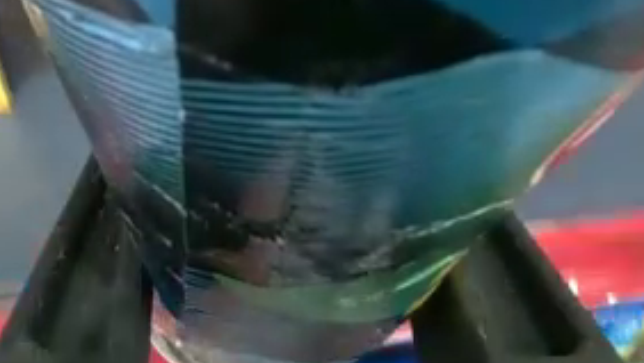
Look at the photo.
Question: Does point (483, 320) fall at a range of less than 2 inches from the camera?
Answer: Nope.

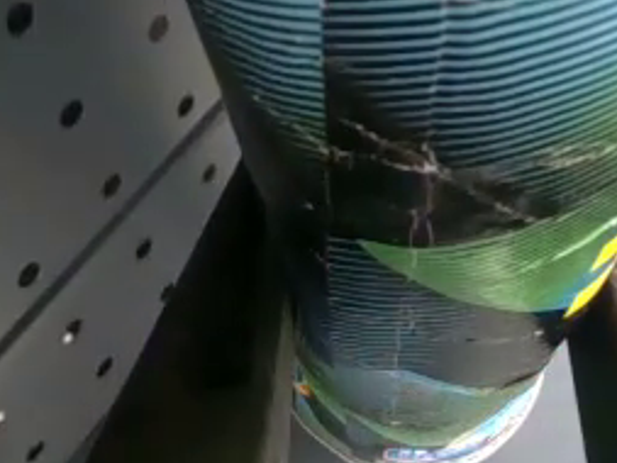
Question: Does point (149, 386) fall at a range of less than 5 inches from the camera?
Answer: Yep.

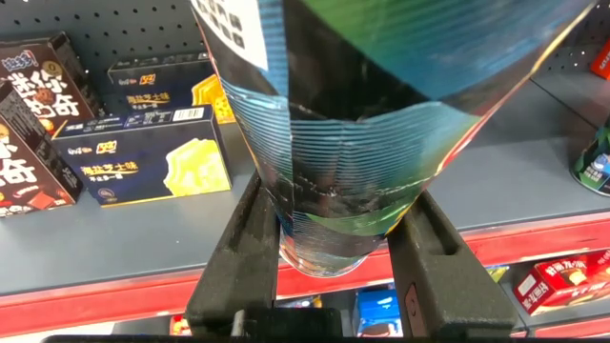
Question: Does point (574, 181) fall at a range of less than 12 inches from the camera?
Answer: Nope.

